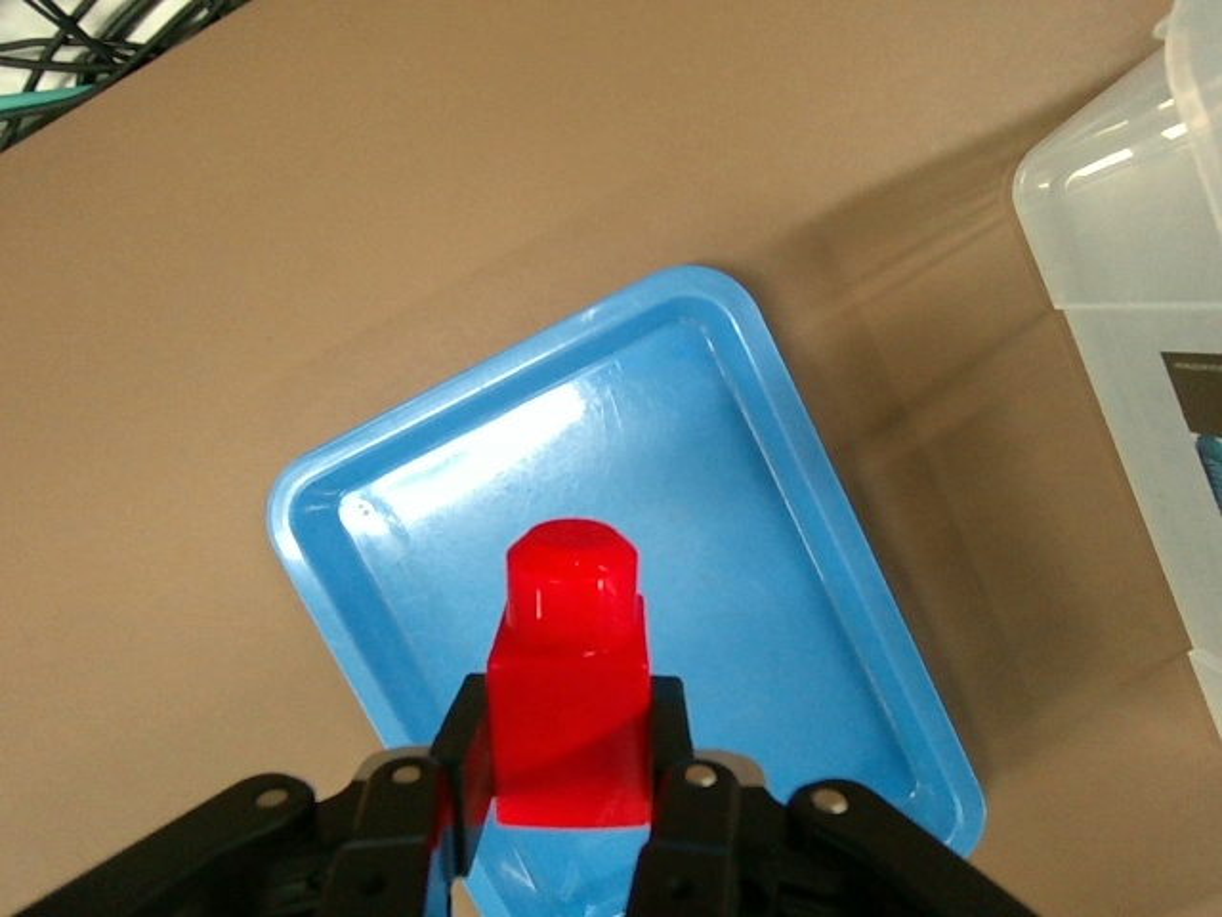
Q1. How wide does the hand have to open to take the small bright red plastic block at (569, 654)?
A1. It measures about 0.030 m.

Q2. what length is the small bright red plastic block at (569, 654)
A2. Around 0.059 m, longest side.

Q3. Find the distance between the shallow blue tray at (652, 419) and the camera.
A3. Around 0.374 m.

